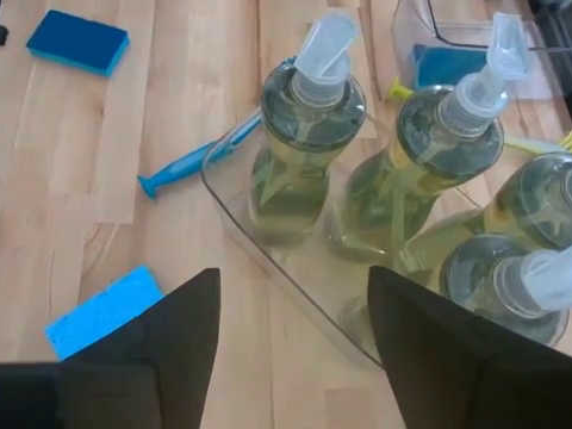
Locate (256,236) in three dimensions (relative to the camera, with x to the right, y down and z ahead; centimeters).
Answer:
(-3.1, 2.3, 39.9)

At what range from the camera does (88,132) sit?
1.380ft

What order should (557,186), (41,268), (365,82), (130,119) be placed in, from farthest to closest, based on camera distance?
(365,82) > (130,119) > (41,268) > (557,186)

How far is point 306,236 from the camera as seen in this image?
1.325 feet

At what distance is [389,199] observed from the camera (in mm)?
284

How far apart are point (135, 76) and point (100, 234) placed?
0.200m

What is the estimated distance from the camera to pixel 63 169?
0.402 meters

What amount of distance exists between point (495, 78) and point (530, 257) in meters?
0.089

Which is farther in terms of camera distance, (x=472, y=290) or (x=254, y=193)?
(x=254, y=193)

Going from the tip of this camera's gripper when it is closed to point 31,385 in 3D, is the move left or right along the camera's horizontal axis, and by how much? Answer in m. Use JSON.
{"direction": "left", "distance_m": 0.026}

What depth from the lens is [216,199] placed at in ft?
1.326

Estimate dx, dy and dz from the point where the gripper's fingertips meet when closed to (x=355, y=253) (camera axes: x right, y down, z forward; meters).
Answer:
(0.064, 0.019, 0.274)

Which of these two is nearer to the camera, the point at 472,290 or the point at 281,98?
the point at 472,290

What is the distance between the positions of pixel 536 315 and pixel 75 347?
0.341 meters

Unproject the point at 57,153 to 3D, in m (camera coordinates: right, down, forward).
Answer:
(-0.251, -0.068, 0.408)

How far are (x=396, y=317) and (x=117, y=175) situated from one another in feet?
1.262

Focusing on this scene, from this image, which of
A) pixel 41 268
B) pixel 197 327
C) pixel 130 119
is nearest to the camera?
pixel 197 327

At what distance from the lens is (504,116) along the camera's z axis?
0.492m

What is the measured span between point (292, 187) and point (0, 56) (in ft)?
1.370

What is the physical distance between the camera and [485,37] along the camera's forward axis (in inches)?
21.20

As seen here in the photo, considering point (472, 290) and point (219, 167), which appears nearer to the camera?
point (472, 290)

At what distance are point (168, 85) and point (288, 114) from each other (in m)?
0.295

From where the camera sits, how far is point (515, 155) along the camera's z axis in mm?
472

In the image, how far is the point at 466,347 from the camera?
0.215ft

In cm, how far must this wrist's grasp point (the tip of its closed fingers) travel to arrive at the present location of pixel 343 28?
13.3

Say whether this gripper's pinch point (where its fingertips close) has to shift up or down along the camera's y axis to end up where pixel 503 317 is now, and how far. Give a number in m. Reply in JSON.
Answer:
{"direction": "down", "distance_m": 0.028}

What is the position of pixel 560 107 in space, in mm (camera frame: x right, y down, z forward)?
(346, -135, 507)
